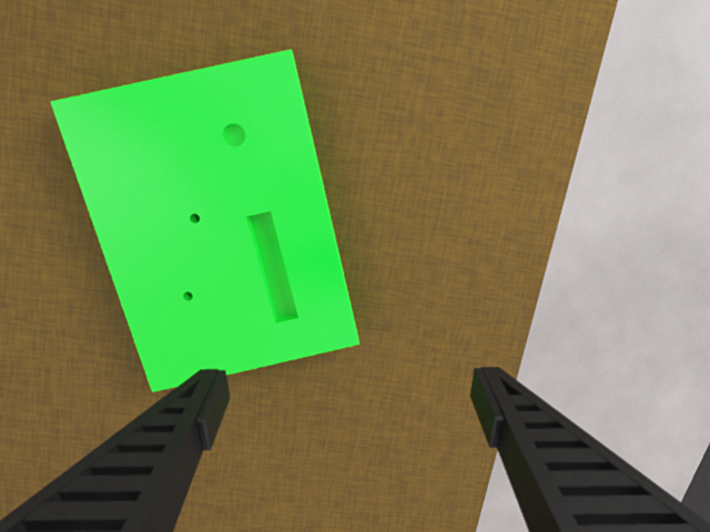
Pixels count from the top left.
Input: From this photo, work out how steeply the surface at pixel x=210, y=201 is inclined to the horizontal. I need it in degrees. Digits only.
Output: 0
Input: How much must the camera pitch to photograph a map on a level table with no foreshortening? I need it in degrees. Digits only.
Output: 12
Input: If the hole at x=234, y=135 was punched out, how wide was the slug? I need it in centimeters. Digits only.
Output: 1
